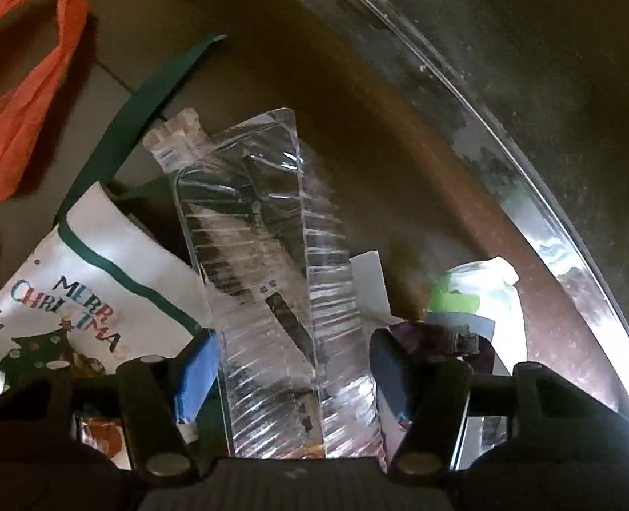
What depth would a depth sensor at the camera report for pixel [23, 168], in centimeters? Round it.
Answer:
16 cm
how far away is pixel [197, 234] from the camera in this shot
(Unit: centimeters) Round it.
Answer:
19 cm
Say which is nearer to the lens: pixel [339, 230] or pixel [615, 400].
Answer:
pixel [339, 230]
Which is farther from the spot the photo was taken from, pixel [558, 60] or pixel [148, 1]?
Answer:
pixel [148, 1]
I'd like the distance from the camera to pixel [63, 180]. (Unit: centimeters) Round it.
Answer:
18 cm
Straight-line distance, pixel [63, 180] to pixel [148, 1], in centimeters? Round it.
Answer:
10 cm
